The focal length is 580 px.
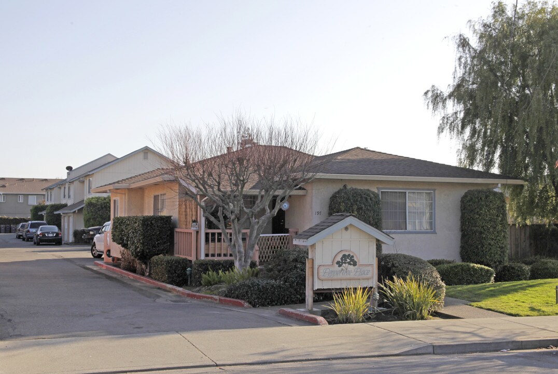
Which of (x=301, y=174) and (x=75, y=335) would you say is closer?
(x=75, y=335)

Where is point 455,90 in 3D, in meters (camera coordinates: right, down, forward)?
(6.66, -3.64, 21.92)

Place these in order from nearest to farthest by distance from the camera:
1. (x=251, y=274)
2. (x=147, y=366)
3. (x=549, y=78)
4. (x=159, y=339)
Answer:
(x=147, y=366), (x=159, y=339), (x=251, y=274), (x=549, y=78)

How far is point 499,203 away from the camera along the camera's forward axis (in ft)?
62.2

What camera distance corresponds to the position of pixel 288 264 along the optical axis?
544 inches

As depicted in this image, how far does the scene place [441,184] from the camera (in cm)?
1917

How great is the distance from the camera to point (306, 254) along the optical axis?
46.2 ft

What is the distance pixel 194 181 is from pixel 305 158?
3041mm

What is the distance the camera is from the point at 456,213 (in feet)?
63.5

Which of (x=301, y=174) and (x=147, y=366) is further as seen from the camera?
(x=301, y=174)

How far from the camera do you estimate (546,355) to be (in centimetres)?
886

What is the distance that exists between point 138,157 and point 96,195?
4517 millimetres

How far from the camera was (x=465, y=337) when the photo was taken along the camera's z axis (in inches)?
374

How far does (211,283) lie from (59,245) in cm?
3103

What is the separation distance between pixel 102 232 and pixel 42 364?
2002 centimetres

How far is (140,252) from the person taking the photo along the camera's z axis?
18438 millimetres

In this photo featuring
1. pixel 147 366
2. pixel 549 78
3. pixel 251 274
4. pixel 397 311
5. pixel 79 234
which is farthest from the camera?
pixel 79 234

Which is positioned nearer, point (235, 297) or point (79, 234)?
point (235, 297)

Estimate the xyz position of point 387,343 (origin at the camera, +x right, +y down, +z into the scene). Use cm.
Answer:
(170, 245, 912)

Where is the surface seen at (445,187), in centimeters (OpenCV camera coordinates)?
(552, 3, 1923)

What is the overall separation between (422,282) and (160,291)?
7.21 metres

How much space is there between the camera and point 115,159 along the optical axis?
156ft

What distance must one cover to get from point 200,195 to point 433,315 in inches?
303
